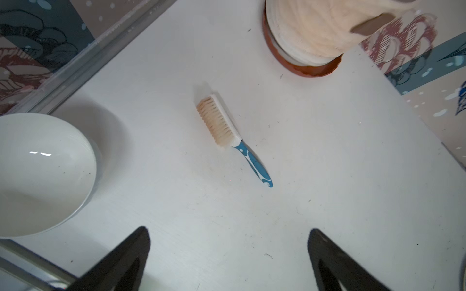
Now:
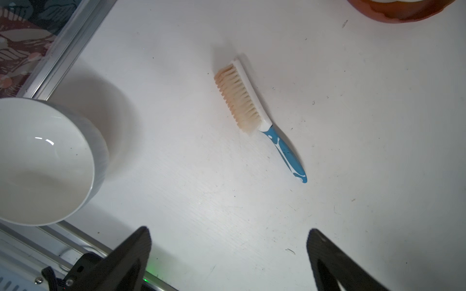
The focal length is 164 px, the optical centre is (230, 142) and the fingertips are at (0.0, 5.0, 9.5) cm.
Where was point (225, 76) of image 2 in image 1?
[206, 104]
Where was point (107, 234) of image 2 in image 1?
[81, 262]
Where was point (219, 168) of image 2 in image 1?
[201, 180]
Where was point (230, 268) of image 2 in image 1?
[215, 283]
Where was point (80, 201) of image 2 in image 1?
[70, 213]
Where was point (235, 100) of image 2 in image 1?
[214, 121]
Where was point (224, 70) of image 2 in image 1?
[205, 100]
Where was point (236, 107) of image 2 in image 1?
[214, 126]
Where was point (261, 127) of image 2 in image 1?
[234, 142]
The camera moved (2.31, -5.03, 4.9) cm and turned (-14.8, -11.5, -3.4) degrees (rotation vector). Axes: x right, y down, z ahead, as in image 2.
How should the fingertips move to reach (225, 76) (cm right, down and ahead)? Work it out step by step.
Match in image 1: (206, 104)
Lens distortion: small
With the camera's turn undone = (206, 104) rotated by (14.8, 11.5, 3.4) degrees = (242, 55)
Parallax in y = 55 - 76 = -21 px
Pixels from centre = 55 - 142 = -87 px
Depth = (focal length · move down - pixels from centre · move ahead) / parallax = (164 · (-5.03) - (-87) · 4.9) / (-21) = (-824.92 - (-426.3)) / (-21) = -398.62 / (-21) = 19.0 cm
Right of the camera ≈ -0.5 cm
Down from the camera ≈ -7.2 cm
From the fingertips = (right, down, depth) - fingertips = (-0.5, -7.2, 19.0) - (0.0, 5.0, 9.5) = (-0.5, -12.2, 9.5) cm
Would closing now pinch that exact spot? no
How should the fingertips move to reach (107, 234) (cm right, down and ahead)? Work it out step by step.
Match in image 1: (81, 262)
Lens distortion: small
With the camera's turn undone = (81, 262) rotated by (14.8, 11.5, 3.4) degrees = (141, 190)
Parallax in y = 190 - 234 = -44 px
Pixels from centre = 190 - 142 = 48 px
Depth = (focal length · move down - pixels from centre · move ahead) / parallax = (164 · (-5.03) - 48 · 4.9) / (-44) = (-824.92 - 235.2) / (-44) = -1060.12 / (-44) = 24.1 cm
Right of the camera ≈ -18.1 cm
Down from the camera ≈ 12.8 cm
From the fingertips = (right, down, depth) - fingertips = (-18.1, 12.8, 24.1) - (0.0, 5.0, 9.5) = (-18.1, 7.8, 14.6) cm
Would closing now pinch that exact spot? no
